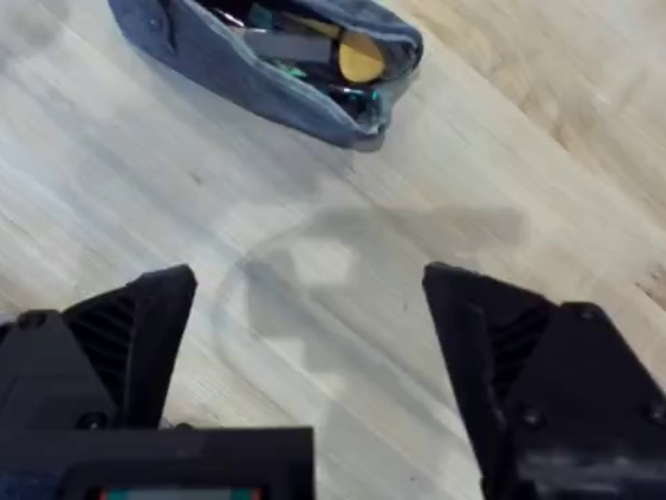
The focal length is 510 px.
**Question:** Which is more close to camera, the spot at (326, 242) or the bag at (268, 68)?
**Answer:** The bag at (268, 68).

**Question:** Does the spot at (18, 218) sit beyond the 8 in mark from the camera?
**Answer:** Yes.

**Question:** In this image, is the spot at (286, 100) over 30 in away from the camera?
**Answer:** No.

